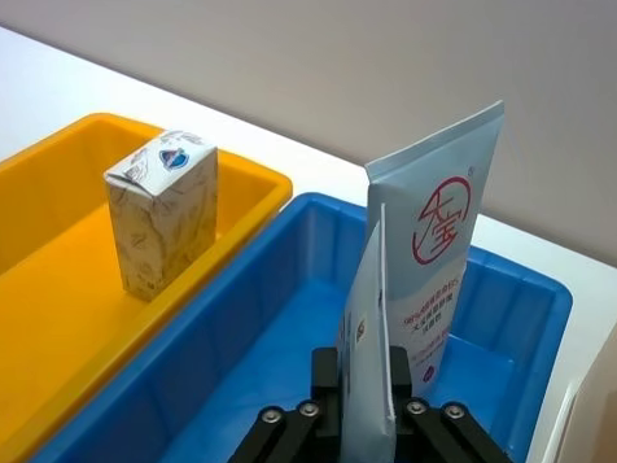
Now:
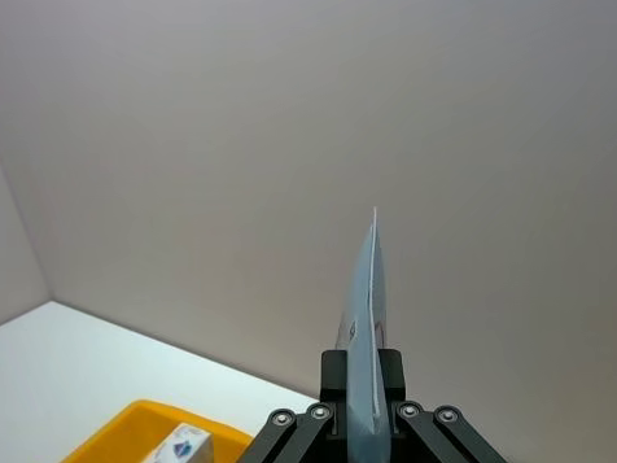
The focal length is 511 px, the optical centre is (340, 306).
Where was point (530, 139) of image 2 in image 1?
out of view
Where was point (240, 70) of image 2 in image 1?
out of view
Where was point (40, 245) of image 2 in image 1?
out of view
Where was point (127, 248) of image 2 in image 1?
out of view
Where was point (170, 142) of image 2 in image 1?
out of view
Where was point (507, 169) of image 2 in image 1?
out of view
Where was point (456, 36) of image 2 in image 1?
out of view
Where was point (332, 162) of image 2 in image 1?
out of view
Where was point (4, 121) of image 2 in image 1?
out of view
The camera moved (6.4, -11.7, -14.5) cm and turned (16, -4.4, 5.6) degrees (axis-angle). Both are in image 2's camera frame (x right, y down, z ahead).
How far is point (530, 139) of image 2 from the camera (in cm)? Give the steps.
Match in image 1: out of view, so can't triangulate
Depth by eye ≈ 36.9 cm
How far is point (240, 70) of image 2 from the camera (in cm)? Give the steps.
Match in image 1: out of view, so can't triangulate
Depth by eye ≈ 48.2 cm
